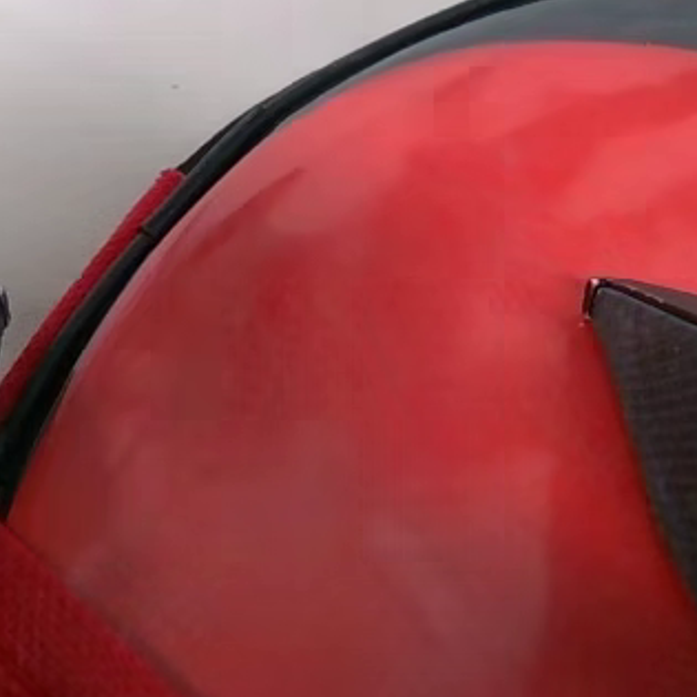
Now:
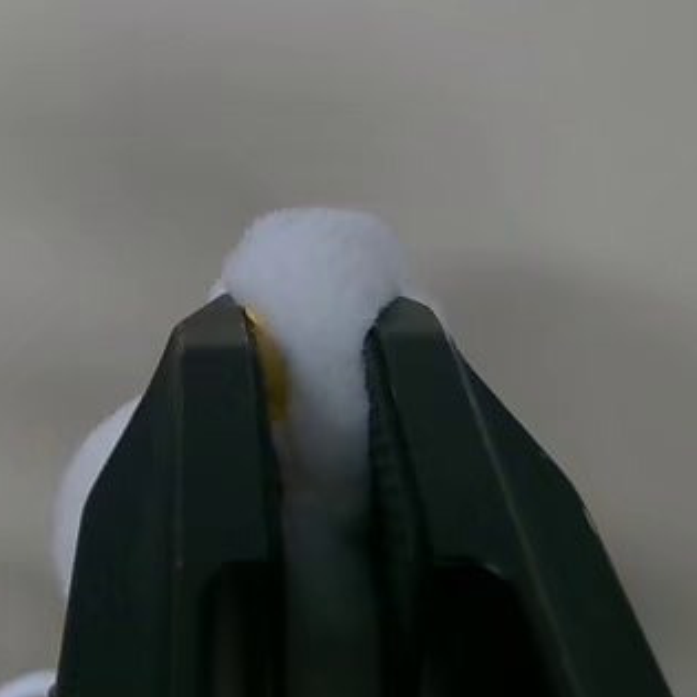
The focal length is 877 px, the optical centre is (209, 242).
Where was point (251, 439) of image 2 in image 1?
on the gripper
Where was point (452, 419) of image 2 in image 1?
on the gripper
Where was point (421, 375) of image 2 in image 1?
on the gripper
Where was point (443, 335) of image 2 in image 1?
on the gripper
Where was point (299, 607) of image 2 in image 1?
on the gripper
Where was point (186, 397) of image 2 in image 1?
on the gripper
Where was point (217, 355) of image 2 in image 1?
on the gripper
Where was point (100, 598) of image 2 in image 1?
on the gripper
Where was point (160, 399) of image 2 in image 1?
on the gripper
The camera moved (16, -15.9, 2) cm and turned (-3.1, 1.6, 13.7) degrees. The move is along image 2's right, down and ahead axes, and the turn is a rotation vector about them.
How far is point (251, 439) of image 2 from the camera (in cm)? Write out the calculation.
Same point in image 1: it moves with the camera, so can't triangulate
Depth by eye ~ 6.7 cm
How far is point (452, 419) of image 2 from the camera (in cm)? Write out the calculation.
Same point in image 1: it moves with the camera, so can't triangulate
Depth by eye ~ 6.9 cm
